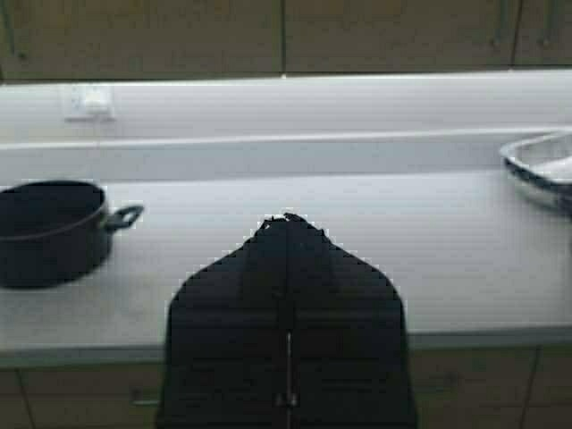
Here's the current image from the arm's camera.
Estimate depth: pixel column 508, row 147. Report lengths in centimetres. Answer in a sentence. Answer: Pixel column 508, row 147 is at a depth of 115.3 centimetres.
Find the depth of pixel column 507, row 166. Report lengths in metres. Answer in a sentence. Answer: From where the picture was taken, pixel column 507, row 166 is about 1.128 metres away.
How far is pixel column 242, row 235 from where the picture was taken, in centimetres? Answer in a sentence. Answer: Relative to the camera, pixel column 242, row 235 sits at a depth of 96.0 centimetres.
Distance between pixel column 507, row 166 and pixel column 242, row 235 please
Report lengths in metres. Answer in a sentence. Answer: The 3D distance between pixel column 507, row 166 and pixel column 242, row 235 comes to 0.541 metres.
